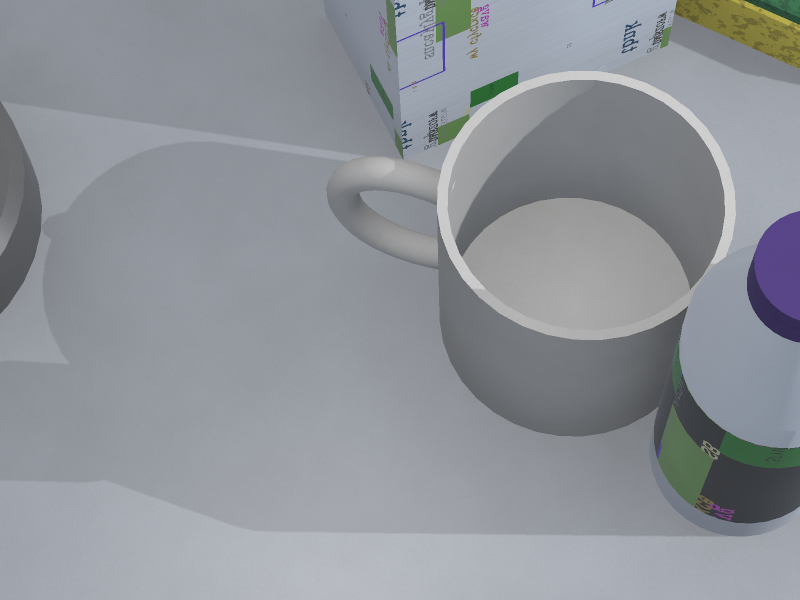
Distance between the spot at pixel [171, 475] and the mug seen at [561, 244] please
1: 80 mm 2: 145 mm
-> 2
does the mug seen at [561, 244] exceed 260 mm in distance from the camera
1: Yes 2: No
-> 1
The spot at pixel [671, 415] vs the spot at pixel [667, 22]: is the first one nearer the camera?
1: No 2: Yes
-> 2
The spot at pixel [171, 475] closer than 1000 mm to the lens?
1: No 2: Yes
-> 2
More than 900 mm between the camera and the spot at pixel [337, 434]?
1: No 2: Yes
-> 1
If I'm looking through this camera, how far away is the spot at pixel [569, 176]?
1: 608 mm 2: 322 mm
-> 1
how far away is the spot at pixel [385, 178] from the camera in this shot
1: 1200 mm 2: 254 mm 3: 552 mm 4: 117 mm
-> 3
